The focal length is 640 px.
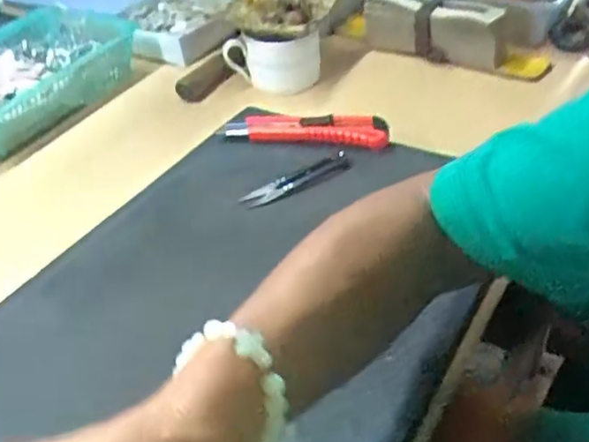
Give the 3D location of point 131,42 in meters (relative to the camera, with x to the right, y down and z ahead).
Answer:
(-0.190, -0.207, 0.740)

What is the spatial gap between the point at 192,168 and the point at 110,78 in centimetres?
24.0

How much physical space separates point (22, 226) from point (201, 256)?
0.930ft

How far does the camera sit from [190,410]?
0.20 meters

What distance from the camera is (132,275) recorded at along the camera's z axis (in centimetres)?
50.0

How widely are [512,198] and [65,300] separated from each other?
337 mm

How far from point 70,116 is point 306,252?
49.7cm

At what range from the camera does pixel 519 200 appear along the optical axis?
0.29 meters

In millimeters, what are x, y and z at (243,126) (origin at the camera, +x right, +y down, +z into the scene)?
(-48, -88, 594)

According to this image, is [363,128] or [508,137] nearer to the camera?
[508,137]

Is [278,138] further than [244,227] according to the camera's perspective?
Yes

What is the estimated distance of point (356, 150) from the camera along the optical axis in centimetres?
55.2

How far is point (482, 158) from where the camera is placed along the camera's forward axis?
1.002 ft

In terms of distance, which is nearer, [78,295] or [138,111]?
[78,295]

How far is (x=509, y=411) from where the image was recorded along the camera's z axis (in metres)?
0.50

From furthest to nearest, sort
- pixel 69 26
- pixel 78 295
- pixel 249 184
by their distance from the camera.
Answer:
pixel 69 26
pixel 249 184
pixel 78 295

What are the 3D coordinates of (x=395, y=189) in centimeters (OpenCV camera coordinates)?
(5.3, -1.7, 33.3)

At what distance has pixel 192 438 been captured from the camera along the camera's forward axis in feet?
0.64

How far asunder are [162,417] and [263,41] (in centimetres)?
50.1

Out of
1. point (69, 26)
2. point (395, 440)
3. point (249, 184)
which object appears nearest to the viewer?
point (395, 440)

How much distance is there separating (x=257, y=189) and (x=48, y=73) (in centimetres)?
31.3

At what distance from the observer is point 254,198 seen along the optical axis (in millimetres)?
527

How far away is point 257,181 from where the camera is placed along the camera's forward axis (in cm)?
53.9
